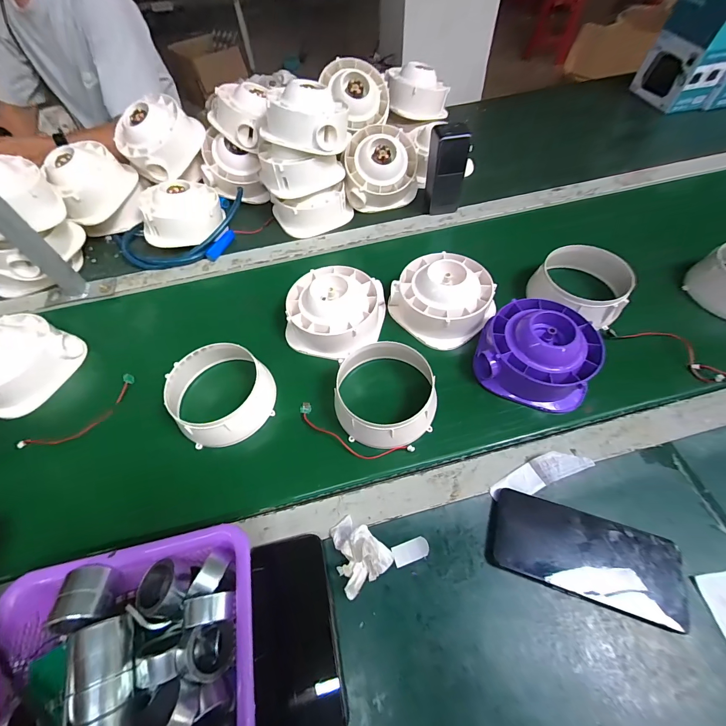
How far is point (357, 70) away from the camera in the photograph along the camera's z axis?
58.7 cm

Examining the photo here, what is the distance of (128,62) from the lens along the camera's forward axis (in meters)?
0.677

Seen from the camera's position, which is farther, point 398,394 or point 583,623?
point 398,394

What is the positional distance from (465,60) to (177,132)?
6.082 ft

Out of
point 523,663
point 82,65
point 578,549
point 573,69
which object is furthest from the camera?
point 573,69

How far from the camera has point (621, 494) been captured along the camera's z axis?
344 millimetres

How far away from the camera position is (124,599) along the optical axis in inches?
10.81

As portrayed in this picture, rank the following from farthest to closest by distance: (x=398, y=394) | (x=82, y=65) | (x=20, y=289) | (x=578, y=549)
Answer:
(x=82, y=65) → (x=20, y=289) → (x=398, y=394) → (x=578, y=549)

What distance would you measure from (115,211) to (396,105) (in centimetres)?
57.7

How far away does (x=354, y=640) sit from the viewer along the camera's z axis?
0.299 metres

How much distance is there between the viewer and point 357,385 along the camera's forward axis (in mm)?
458

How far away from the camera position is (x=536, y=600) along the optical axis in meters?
0.307

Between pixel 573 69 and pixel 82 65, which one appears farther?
pixel 573 69

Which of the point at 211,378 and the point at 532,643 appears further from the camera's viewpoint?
the point at 211,378

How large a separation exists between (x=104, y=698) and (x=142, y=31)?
42.68 inches

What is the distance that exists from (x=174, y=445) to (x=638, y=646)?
585mm

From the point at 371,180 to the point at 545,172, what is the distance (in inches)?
21.44

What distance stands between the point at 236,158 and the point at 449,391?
1.829 feet

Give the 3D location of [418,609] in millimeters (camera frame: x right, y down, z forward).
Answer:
(51, 227, 309)

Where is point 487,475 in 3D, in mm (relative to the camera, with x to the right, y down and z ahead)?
(137, 124, 367)

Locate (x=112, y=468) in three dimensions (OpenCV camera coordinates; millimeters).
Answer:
(-358, 150, 479)

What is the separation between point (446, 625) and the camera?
0.988ft

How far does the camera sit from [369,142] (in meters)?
0.581
